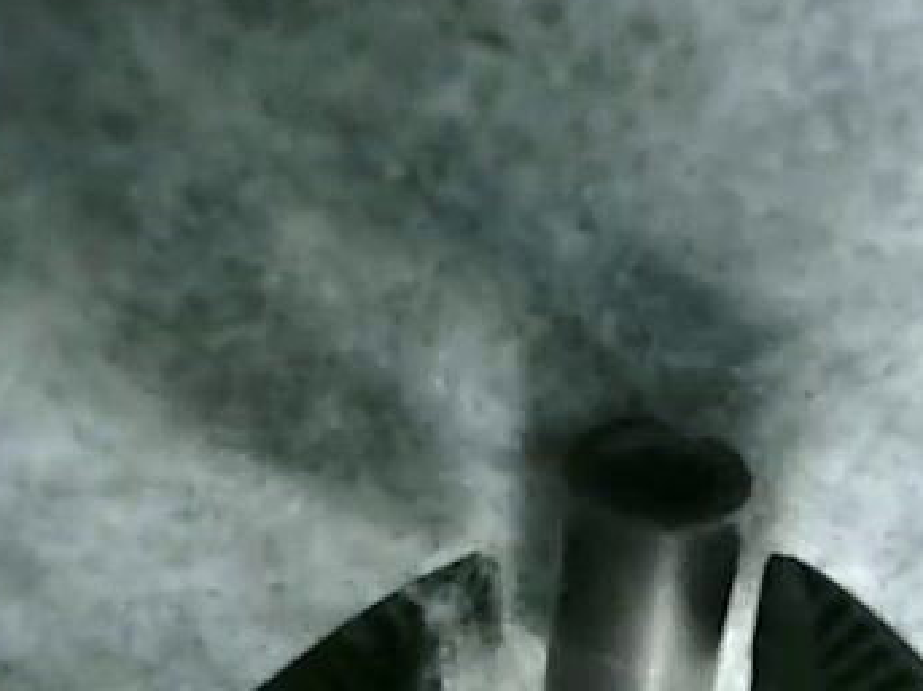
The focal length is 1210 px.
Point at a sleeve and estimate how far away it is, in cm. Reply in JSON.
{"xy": [641, 614], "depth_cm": 10.8}
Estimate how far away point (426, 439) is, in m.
0.119
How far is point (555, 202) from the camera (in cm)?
10.5
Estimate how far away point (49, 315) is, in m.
0.113
